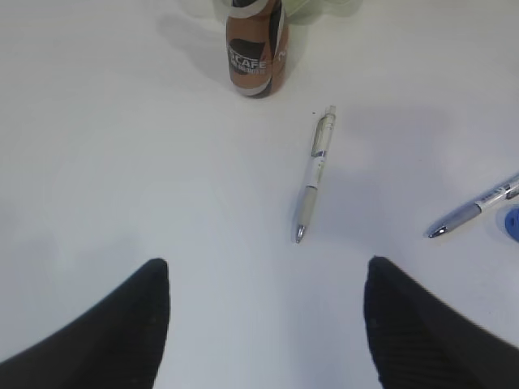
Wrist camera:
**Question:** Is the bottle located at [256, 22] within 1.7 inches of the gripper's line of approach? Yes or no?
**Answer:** No

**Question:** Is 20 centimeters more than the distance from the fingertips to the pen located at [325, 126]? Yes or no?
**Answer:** No

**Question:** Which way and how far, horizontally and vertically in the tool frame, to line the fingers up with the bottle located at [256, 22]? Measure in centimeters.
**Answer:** Left 0.7 centimeters and up 7.6 centimeters

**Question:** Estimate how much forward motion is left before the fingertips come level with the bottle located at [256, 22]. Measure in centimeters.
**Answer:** 24.9 centimeters

